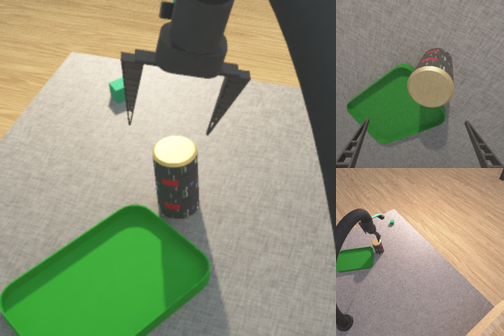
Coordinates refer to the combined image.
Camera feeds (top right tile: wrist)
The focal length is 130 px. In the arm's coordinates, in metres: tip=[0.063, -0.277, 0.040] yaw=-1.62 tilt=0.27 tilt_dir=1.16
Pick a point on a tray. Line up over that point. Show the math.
Tray: at (393, 108)
Going straight down, the gripper lands at: (424, 96)
Error right in the image: about -0.097 m
Error up in the image: about -0.137 m
Image right, in the arm's axes = (cos(yaw), sin(yaw)) = (cos(-1.62), sin(-1.62)) = (-0.049, -0.999)
Image up, in the arm's axes = (-sin(yaw), cos(yaw)) = (0.999, -0.049)
Move = error right * image right + error up * image up = -0.097 * (-0.049, -0.999) + (-0.137) * (0.999, -0.049) = (-0.132, 0.104) m
Goal = tip + move = (0.063, -0.277) + (-0.132, 0.104) = (-0.069, -0.173) m
Distance to move = sqrt((-0.132)^2 + 0.104^2) = 0.168 m
Lined up already (within 0.02 m)? 0.168 >= 0.02, so no
